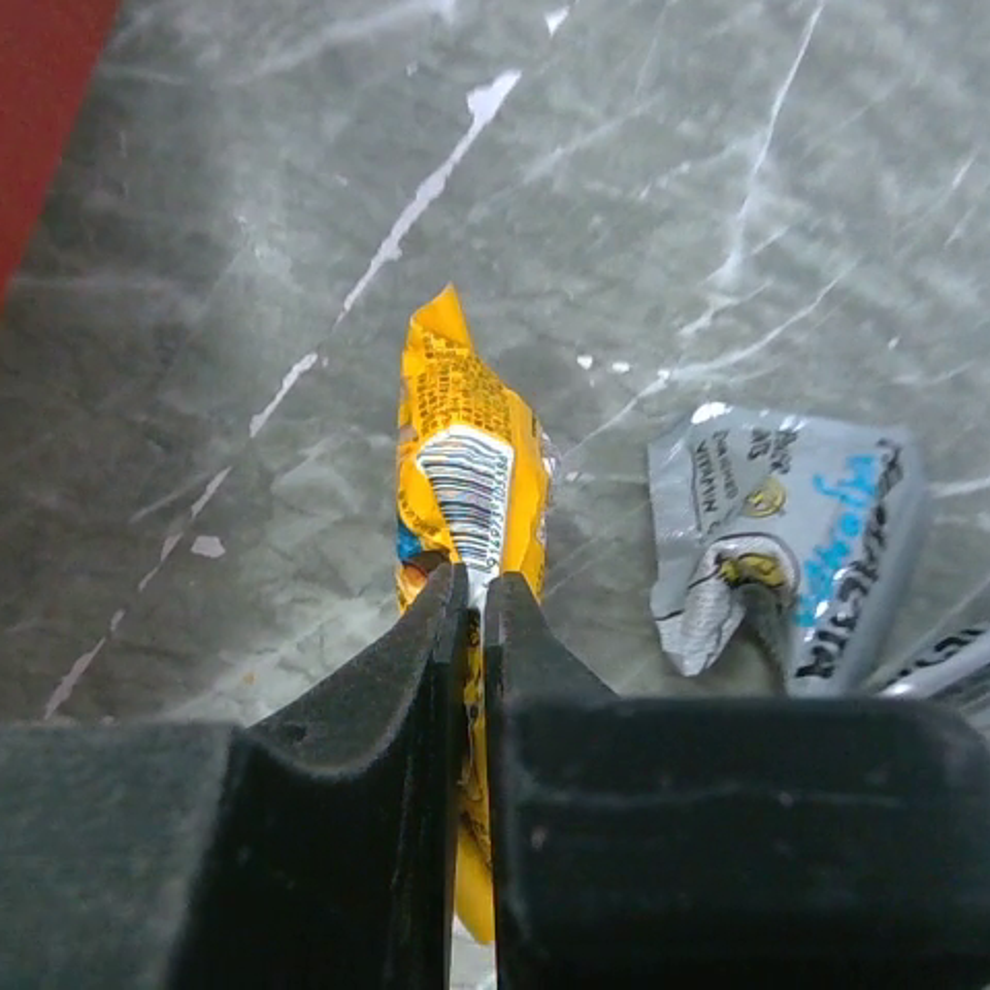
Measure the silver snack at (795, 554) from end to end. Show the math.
Real size: about 6.7 cm
Opposite edges: (656, 534), (907, 571)
Size in pixels = sqrt((907 - 656)^2 + (571 - 534)^2) = 254 px
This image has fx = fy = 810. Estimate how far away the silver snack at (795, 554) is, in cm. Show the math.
Distance from the camera = focal length * real size / size in pixels = 810 * 6.7 / 254 = 21.4 cm
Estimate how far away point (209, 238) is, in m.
0.243
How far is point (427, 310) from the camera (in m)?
0.188
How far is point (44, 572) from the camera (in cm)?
22.4
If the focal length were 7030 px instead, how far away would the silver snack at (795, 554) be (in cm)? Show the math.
Distance from the camera = focal length * real size / size in pixels = 7030 * 6.7 / 254 = 185.4 cm
